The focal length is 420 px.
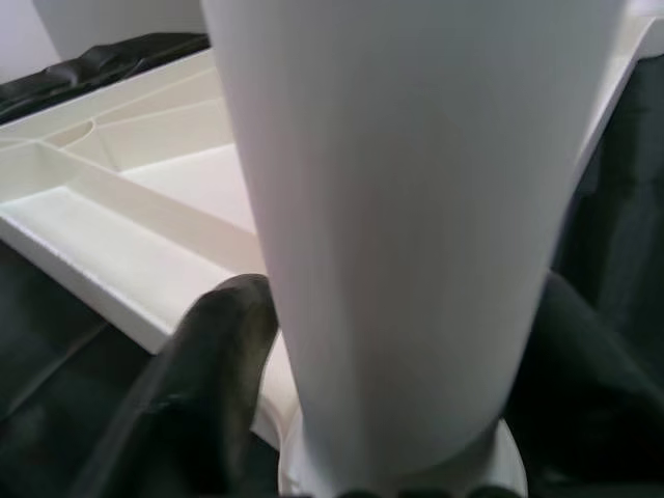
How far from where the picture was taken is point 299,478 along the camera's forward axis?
0.076 metres

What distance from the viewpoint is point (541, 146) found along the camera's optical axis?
0.170 ft

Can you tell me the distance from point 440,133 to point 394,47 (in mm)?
11

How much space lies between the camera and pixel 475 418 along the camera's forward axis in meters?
0.060

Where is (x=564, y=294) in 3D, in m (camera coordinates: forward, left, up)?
(0.066, -0.037, -0.008)

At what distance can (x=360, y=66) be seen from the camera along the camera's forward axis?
45 mm

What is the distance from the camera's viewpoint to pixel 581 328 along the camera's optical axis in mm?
60

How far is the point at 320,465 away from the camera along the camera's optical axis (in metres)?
0.073

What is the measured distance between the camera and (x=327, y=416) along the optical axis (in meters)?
0.066

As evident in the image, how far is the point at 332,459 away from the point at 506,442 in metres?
0.028

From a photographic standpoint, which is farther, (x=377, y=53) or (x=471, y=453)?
(x=471, y=453)

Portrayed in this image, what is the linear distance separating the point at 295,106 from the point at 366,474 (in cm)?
5.6

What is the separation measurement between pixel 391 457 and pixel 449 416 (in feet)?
0.040

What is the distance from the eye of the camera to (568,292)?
0.067 meters

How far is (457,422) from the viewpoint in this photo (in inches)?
2.35

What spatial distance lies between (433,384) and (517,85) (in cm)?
3.8

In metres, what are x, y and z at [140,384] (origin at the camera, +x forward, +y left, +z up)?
(0.062, 0.028, -0.021)

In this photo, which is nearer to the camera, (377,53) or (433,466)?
(377,53)

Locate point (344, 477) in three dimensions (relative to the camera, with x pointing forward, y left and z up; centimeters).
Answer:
(6.9, -0.2, -3.9)
